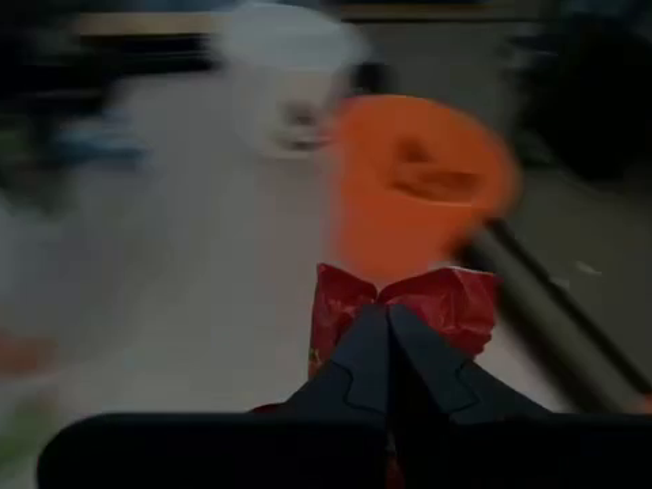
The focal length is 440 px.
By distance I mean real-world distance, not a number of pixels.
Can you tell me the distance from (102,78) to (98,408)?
0.239 m

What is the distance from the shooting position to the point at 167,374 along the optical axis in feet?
1.040

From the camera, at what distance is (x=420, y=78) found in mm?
2435

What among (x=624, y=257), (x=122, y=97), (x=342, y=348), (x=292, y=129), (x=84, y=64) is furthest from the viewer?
(x=624, y=257)

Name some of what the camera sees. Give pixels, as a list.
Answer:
- red packet (402,306)

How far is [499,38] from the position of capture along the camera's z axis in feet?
10.042

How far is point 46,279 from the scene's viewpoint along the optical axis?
352mm

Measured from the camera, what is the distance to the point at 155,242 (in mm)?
394

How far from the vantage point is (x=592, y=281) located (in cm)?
162.5

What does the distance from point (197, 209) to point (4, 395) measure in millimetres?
207

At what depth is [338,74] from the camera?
0.430 meters

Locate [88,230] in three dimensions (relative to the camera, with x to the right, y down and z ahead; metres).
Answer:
(-0.204, -0.012, 0.389)

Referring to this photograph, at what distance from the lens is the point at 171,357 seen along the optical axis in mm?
326

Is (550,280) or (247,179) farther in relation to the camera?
(550,280)

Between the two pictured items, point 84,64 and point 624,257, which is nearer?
point 84,64

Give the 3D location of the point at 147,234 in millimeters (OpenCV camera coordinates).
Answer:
(-158, -9, 398)

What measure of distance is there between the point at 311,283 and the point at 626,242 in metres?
1.928

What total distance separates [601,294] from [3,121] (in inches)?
71.35
